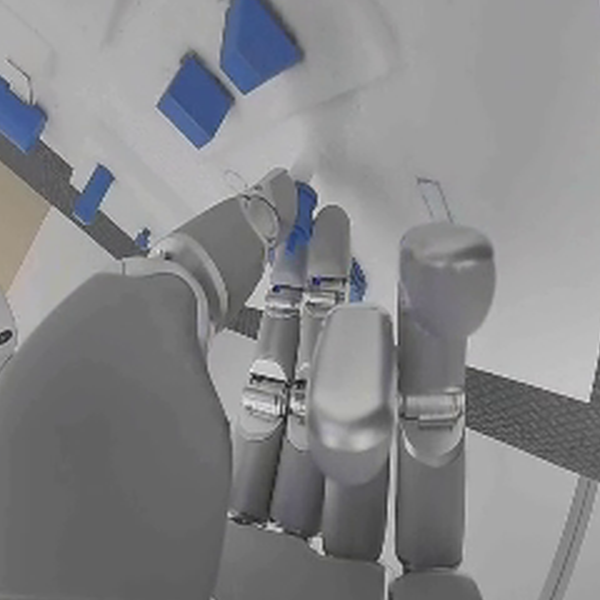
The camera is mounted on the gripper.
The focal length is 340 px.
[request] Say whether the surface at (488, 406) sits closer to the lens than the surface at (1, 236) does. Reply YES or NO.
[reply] YES
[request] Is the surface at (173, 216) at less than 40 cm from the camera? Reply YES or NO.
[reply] YES
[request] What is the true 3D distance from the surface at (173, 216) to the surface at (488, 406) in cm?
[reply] approximately 27 cm
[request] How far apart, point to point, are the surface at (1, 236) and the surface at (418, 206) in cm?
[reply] approximately 232 cm
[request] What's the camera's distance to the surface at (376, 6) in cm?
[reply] approximately 8 cm
